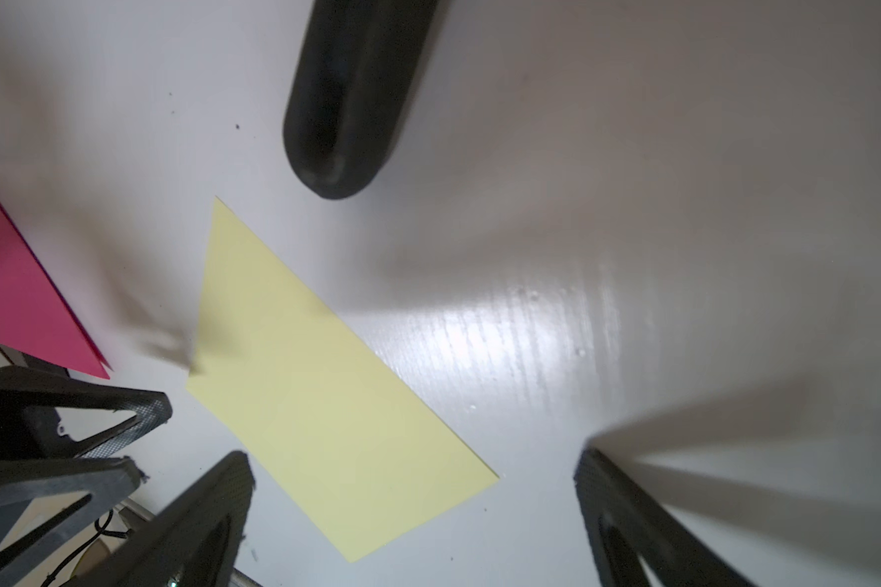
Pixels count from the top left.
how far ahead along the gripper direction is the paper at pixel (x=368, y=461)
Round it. 3 cm
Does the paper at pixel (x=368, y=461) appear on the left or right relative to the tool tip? left
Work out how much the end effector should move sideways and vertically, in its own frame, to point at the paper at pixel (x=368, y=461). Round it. left 2 cm, down 4 cm
